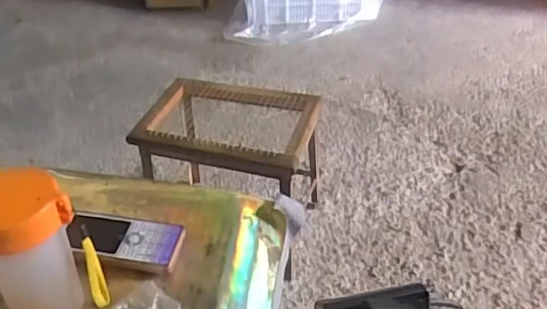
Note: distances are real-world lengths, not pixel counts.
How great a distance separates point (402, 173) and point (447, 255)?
0.961 feet

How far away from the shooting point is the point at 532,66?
1913mm

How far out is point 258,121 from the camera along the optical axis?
1.696 metres

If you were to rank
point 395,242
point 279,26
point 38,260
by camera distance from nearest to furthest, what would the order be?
1. point 38,260
2. point 395,242
3. point 279,26

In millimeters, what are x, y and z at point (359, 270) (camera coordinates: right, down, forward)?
(183, 249, 1214)

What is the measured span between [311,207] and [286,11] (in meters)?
1.055

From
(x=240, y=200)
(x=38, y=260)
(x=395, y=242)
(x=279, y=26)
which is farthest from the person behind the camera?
(x=279, y=26)

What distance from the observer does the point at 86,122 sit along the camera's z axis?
165.4 cm

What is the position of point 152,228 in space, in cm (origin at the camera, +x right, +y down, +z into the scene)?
(-11.7, 7.1, 54.0)

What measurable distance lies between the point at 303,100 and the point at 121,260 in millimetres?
748

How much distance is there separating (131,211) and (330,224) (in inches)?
32.24

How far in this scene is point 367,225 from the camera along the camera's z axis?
1338mm

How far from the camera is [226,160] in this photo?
42.20 inches

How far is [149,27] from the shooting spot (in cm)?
227.0

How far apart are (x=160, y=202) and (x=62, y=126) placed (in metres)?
1.168

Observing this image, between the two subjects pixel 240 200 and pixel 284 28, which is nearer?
pixel 240 200

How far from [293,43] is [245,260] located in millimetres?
1707

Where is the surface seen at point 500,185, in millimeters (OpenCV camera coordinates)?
(562, 77, 1435)

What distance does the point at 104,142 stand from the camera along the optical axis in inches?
61.54

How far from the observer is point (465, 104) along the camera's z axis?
1735mm

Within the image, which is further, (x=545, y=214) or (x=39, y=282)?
(x=545, y=214)

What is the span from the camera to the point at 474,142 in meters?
1.583

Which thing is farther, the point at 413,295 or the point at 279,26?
the point at 279,26
